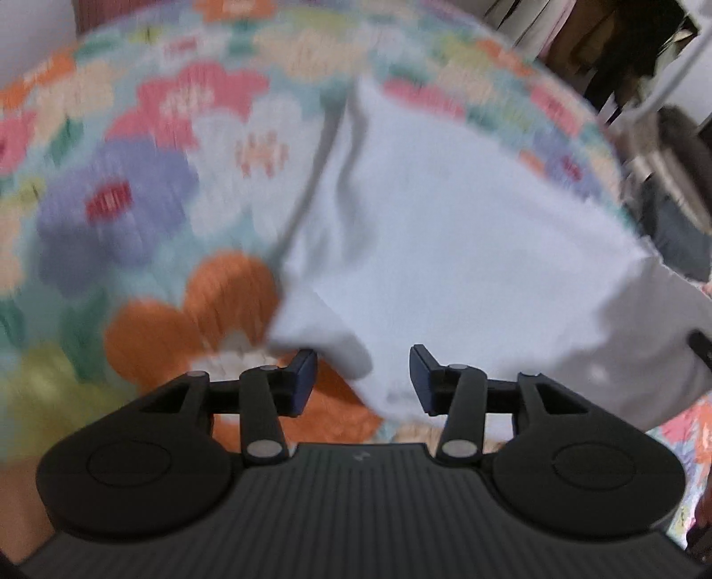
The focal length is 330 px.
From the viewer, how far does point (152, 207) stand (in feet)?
0.709

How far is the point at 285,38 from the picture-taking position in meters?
0.360

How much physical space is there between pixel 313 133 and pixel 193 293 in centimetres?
18.7

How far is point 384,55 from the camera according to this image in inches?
15.96

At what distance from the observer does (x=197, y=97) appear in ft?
0.897

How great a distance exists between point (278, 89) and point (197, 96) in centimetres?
8.8

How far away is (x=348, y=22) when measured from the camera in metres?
0.439

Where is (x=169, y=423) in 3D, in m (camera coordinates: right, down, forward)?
(-0.044, 0.033, 0.062)

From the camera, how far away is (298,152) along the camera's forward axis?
0.917ft

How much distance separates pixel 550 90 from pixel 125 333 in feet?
2.883

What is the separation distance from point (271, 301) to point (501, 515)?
0.199m

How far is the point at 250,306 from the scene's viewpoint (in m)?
0.214

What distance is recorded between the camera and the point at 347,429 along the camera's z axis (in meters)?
0.200

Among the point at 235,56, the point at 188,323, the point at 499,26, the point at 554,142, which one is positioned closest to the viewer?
the point at 188,323

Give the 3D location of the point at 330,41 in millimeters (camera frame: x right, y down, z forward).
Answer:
(-41, -346, 387)

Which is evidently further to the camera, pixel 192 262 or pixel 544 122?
pixel 544 122

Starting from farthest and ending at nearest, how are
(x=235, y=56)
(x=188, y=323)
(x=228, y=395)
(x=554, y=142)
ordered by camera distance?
(x=554, y=142), (x=235, y=56), (x=188, y=323), (x=228, y=395)

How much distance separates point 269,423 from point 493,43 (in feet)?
3.020

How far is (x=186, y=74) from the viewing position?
0.281 metres

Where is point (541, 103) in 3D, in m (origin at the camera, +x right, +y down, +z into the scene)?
(0.365, -0.356, 0.520)

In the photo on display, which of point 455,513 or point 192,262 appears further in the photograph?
point 192,262

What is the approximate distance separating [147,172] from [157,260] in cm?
8.5

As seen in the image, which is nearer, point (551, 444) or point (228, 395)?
point (551, 444)
